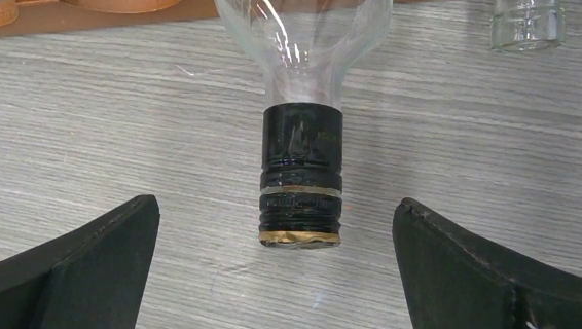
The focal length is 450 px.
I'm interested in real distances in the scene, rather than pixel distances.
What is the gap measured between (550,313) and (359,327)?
19.0 cm

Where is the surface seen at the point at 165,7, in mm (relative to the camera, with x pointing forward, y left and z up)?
(233, 67, 84)

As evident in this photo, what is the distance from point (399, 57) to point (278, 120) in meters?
0.12

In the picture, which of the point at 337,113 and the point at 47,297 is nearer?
the point at 47,297

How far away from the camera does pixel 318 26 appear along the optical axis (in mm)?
155

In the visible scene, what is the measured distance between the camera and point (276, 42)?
0.16m

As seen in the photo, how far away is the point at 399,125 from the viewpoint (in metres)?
0.24

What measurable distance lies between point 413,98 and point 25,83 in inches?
9.20

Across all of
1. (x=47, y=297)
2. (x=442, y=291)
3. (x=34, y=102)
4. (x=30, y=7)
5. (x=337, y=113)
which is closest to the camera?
(x=47, y=297)

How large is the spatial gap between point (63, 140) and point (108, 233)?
185 millimetres

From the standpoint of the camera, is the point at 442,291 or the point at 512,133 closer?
the point at 442,291

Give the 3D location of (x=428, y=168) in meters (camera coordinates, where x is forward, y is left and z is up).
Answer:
(0.238, -0.073, -0.002)

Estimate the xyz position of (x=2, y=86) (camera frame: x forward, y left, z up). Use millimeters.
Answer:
(272, 181, 49)

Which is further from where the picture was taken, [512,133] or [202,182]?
[202,182]

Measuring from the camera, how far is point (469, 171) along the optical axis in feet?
0.77

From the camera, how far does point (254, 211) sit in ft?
0.82

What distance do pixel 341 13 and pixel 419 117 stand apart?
0.331ft

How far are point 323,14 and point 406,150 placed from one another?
108 mm

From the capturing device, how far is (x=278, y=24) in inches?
6.11

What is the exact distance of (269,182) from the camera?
0.494 feet

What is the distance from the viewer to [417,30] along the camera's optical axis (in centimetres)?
23.9

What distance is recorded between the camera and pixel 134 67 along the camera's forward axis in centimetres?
26.0

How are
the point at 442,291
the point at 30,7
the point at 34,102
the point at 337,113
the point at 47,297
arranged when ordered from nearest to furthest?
the point at 47,297 < the point at 442,291 < the point at 337,113 < the point at 30,7 < the point at 34,102
